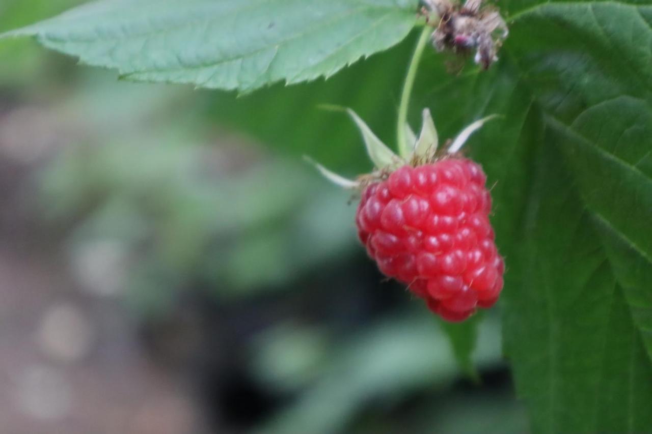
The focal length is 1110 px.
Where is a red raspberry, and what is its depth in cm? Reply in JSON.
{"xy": [435, 234], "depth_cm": 13.6}
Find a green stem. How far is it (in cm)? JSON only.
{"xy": [408, 90], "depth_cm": 14.1}
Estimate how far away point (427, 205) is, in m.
0.136
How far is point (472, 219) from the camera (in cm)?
13.8
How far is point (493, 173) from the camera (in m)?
0.155
